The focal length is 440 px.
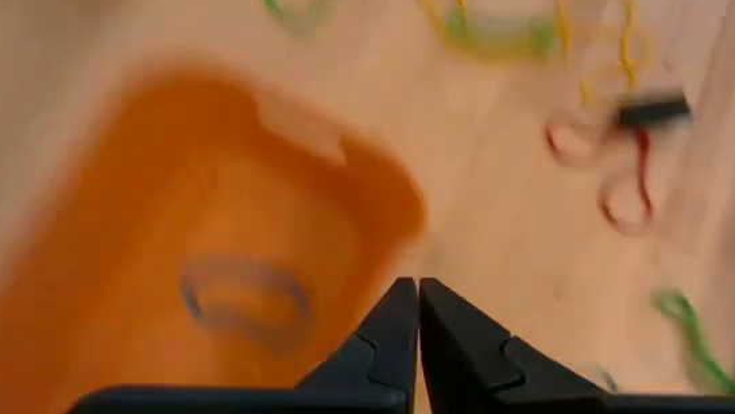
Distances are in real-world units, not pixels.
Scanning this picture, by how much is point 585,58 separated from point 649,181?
0.329 feet

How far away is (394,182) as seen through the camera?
0.278 m

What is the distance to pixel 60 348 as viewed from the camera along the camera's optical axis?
0.228 metres

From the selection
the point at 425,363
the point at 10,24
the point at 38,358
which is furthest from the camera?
the point at 10,24

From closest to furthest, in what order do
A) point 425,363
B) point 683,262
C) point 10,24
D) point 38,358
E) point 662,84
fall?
point 425,363
point 38,358
point 10,24
point 683,262
point 662,84

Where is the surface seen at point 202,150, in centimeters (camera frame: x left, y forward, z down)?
(9.9, 26.2, -3.4)

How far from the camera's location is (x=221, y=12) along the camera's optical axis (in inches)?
11.08

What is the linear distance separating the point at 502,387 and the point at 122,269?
24.1 centimetres

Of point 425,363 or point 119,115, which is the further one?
point 119,115

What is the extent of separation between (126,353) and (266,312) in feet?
0.255

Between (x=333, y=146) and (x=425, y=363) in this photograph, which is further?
(x=333, y=146)

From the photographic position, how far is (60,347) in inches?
8.98

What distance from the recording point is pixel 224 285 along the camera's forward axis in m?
0.249

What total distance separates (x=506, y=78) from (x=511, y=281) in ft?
0.462

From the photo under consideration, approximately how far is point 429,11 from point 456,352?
0.288 m

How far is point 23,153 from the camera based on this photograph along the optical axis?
24.4 cm

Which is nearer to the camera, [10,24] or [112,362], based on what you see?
[112,362]

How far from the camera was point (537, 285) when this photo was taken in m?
0.284

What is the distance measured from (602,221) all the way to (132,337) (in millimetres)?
305

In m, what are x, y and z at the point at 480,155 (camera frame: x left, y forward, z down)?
(-0.076, 0.295, -0.034)

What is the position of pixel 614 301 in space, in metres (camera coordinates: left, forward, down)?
(-0.166, 0.292, 0.064)

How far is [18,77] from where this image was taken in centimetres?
25.1

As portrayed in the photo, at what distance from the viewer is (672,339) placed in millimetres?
294
